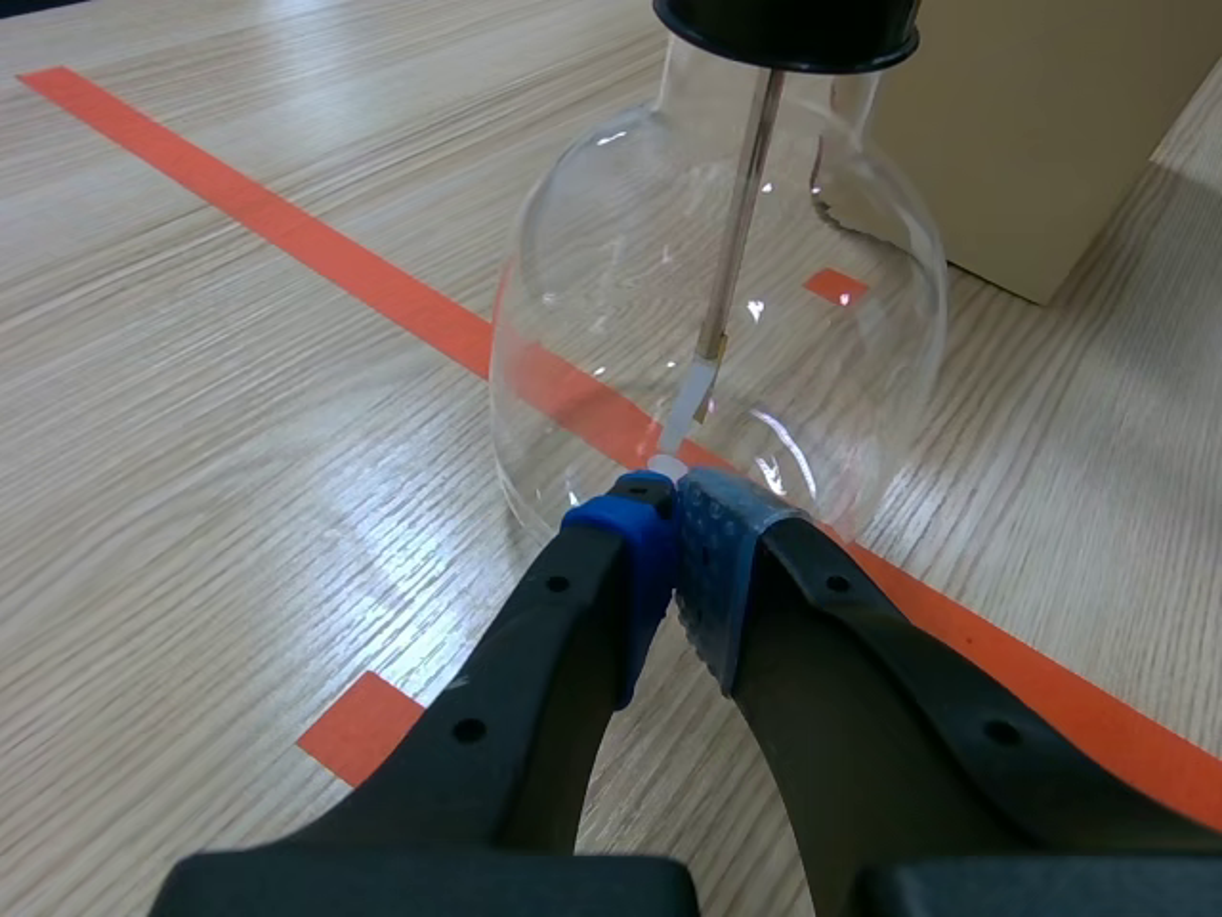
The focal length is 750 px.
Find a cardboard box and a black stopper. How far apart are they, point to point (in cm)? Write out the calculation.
Cardboard box: at (1028, 113), depth ≈ 24.1 cm
Black stopper: at (812, 37), depth ≈ 10.0 cm
Gap across the image ≈ 12.2 cm
Depth gap = 24.1 - 10.0 = 14.1 cm
Total distance = sqrt(gap across the image^2 + depth gap^2) = sqrt(12.2^2 + 14.1^2) = 18.6 cm
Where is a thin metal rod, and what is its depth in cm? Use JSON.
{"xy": [770, 85], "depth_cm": 10.5}
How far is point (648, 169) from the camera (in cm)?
12.2
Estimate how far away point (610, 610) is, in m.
0.10
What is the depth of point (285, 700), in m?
0.15
